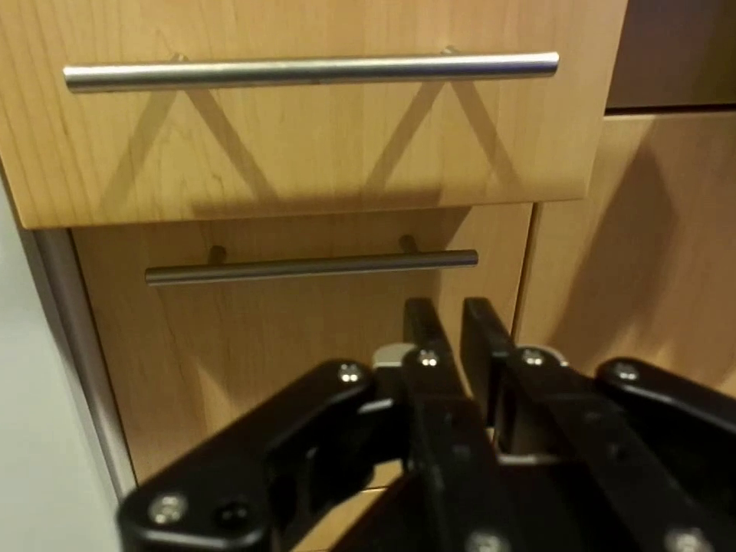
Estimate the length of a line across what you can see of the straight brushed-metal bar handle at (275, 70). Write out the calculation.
Actual size: about 20.6 cm
Edges: (64, 77), (558, 61)
Size in pixels = sqrt((558 - 64)^2 + (77 - 61)^2) = 494 px
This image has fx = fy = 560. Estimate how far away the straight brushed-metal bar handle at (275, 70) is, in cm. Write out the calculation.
Depth = focal length * actual size / size in pixels = 560 * 20.6 / 494 = 23.4 cm
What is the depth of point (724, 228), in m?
0.415
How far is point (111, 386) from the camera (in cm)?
41.2
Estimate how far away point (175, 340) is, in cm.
39.8
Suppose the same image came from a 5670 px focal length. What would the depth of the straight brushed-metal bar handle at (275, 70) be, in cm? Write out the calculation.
Depth = focal length * actual size / size in pixels = 5670 * 20.6 / 494 = 236.4 cm
